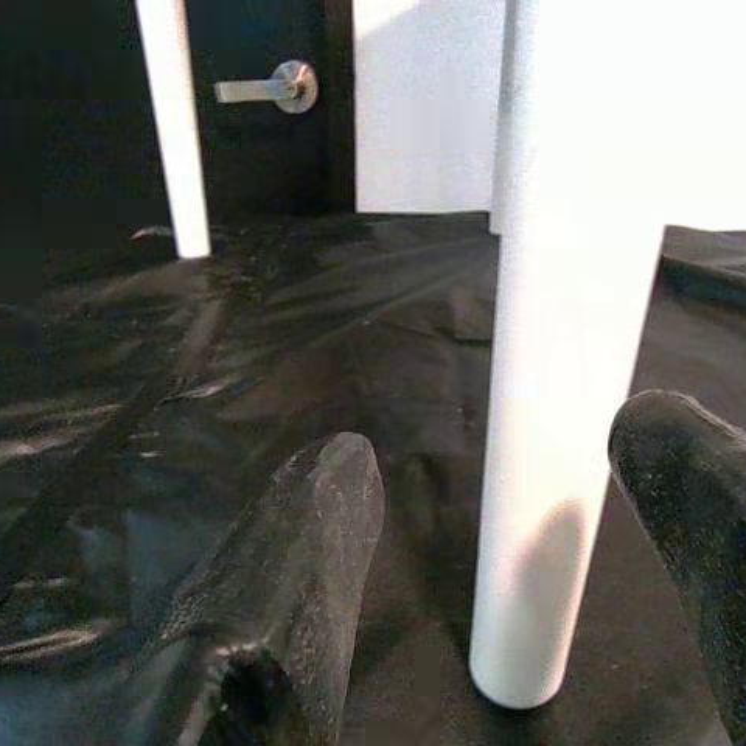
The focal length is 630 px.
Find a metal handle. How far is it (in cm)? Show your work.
Location: (292, 86)
Endpoints: (215, 87), (317, 87)
Span in pixels = 317 - 215 = 102 px
True span ≈ 13.2 cm
Depth = focal length × true span / span in pixels = 630 × 13.2 / 102 = 81.5 cm
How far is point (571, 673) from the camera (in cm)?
18.6
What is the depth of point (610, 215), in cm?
12.8
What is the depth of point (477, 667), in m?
0.179
